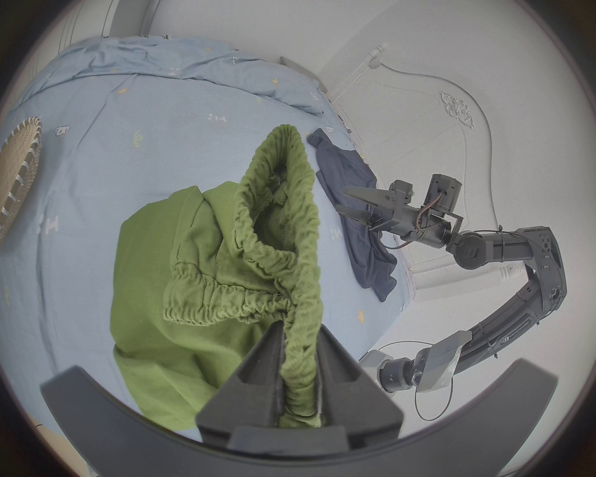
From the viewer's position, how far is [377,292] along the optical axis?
0.462 m

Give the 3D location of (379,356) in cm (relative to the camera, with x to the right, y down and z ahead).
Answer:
(22.3, 32.2, 34.8)

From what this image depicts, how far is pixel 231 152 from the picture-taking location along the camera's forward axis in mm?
326

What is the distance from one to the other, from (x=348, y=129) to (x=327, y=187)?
1.948 ft

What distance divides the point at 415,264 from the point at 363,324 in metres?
0.452

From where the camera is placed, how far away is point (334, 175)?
511mm

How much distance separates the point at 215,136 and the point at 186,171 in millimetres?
131

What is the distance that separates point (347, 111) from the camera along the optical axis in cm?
85.3

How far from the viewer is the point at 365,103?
0.742 meters

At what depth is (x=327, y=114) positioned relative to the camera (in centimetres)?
73.8

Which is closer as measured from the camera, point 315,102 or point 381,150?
point 315,102

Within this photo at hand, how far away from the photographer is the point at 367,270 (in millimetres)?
447

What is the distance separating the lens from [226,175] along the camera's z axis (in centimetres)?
30.2

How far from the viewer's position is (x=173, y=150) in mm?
245

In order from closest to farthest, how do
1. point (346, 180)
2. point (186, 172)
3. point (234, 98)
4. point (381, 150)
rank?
point (186, 172), point (234, 98), point (346, 180), point (381, 150)

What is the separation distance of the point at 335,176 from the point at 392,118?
0.572 m

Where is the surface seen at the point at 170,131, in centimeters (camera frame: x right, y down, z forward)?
(-27.5, -23.2, 24.8)

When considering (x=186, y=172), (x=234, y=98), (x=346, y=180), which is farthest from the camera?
(x=346, y=180)

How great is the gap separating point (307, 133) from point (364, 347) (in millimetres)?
731

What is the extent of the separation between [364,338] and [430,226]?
1.099ft

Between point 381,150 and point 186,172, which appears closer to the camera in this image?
point 186,172

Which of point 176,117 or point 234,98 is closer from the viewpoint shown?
point 176,117

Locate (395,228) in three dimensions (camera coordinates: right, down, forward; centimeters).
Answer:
(15.8, -1.7, 23.5)
